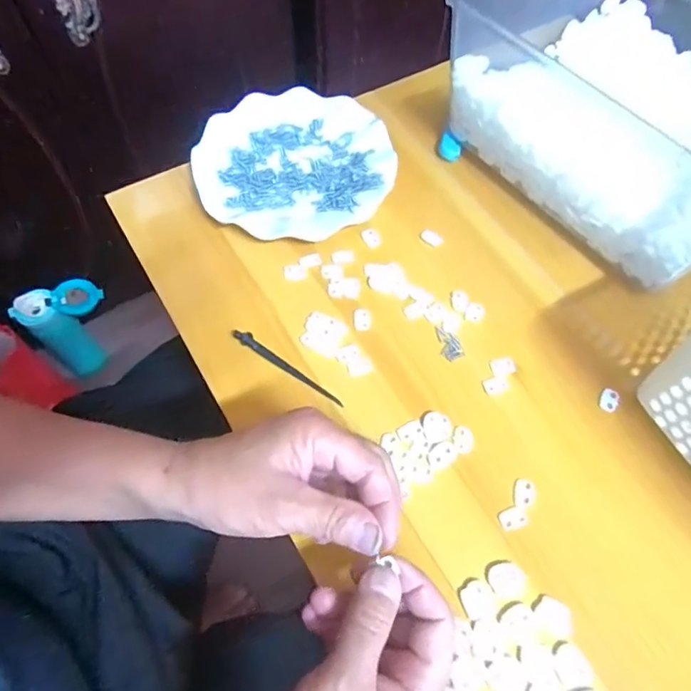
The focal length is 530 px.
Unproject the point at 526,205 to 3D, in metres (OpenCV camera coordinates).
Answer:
(0.172, -0.133, 0.500)

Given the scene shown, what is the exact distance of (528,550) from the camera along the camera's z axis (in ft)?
1.166

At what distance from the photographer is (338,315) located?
43.6cm

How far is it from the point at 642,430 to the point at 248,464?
30.1cm

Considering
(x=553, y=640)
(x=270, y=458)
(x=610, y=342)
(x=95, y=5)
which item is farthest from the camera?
(x=95, y=5)

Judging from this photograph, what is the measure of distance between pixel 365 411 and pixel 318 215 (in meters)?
0.191

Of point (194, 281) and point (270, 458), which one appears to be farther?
point (194, 281)

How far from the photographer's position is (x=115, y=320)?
966 millimetres

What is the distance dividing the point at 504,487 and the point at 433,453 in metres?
0.055

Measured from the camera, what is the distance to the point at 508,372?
0.418 meters

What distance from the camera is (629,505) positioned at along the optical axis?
1.221 feet

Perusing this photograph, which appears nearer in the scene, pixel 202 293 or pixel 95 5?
pixel 202 293

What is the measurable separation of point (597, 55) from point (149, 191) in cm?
47.7

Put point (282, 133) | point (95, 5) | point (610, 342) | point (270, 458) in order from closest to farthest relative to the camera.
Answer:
1. point (270, 458)
2. point (610, 342)
3. point (282, 133)
4. point (95, 5)

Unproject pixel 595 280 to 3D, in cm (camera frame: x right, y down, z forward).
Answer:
(22.0, -5.8, 46.4)

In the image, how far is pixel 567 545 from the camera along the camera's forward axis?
35.8cm

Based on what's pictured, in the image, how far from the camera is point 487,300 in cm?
44.8

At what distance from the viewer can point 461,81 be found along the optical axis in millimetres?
476

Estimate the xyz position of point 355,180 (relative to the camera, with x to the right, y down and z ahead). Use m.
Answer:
(0.009, -0.154, 0.491)

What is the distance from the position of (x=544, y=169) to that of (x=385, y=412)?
0.821 feet

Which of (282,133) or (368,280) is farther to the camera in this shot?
(282,133)

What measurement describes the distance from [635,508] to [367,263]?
0.278m

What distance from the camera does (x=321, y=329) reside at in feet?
1.402
